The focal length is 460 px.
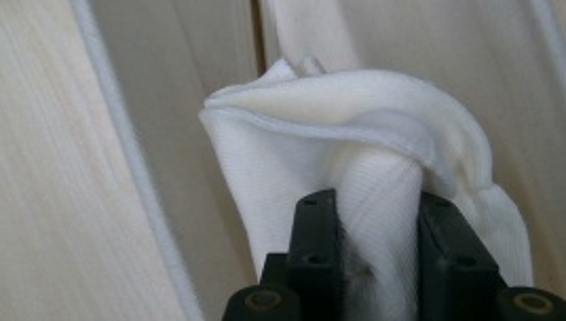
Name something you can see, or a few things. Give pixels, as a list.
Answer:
- white cloth (355,153)

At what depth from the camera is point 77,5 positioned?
0.357 ft

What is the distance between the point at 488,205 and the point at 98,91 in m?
0.178

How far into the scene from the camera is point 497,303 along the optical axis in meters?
0.064

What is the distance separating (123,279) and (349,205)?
0.151m

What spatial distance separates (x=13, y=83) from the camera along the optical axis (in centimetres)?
22.1

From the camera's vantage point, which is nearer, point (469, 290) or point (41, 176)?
point (469, 290)

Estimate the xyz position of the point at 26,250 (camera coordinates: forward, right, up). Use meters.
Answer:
(0.216, -0.115, -0.041)

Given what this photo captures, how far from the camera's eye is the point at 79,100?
0.217 m

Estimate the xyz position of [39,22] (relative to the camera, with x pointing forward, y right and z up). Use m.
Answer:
(0.222, -0.109, 0.062)

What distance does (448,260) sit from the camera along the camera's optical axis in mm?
71

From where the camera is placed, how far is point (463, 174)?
0.104m

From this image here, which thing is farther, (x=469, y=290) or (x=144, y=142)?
(x=144, y=142)

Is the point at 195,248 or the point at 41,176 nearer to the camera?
the point at 195,248

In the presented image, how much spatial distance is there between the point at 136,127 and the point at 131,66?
2.2 centimetres

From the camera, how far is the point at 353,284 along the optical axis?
0.090 metres

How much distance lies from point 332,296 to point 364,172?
31mm

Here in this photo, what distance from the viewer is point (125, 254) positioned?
211mm
